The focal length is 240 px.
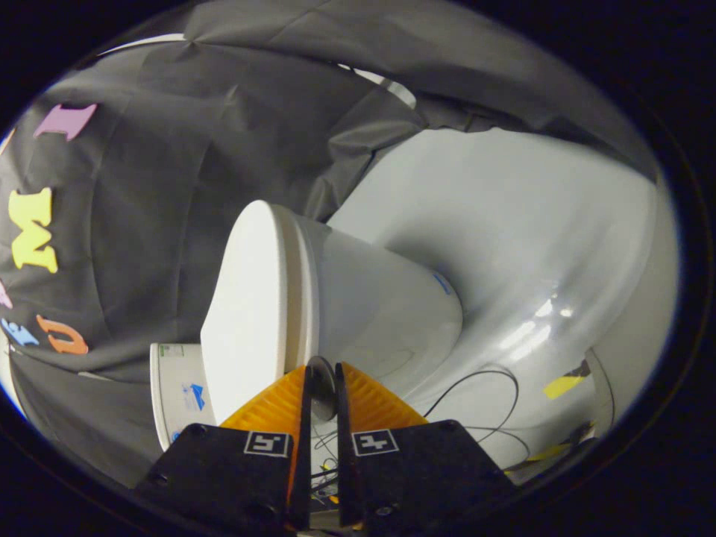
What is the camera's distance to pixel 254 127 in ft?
2.081

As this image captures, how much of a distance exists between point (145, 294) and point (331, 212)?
3.101ft

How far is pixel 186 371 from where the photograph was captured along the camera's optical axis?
41.0 centimetres

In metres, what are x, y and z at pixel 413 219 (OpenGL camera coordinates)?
(0.148, 0.146, -0.609)

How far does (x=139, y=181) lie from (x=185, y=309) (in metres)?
0.718

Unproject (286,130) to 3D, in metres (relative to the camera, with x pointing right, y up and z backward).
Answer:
(-0.236, 0.568, -0.694)

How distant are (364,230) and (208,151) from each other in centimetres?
64.6

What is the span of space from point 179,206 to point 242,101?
494mm

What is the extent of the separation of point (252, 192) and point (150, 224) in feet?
1.435

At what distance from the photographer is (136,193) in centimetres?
52.2

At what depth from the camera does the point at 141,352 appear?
809 millimetres

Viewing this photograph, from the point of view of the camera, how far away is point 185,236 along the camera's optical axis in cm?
75.2

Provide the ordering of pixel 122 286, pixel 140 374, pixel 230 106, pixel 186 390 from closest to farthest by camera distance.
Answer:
pixel 186 390 < pixel 230 106 < pixel 122 286 < pixel 140 374

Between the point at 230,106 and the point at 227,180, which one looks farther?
the point at 227,180

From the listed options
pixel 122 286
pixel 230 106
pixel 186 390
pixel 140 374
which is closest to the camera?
pixel 186 390

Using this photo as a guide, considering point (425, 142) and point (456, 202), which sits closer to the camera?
point (456, 202)

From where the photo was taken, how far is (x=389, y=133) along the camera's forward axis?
713 millimetres

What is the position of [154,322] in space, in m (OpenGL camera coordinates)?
(-0.971, -0.304, -0.822)

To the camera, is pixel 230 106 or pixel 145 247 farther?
pixel 145 247

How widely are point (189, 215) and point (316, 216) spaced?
547mm

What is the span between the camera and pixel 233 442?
0.165ft

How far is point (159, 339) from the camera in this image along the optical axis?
34.27 inches

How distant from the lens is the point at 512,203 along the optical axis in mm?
405
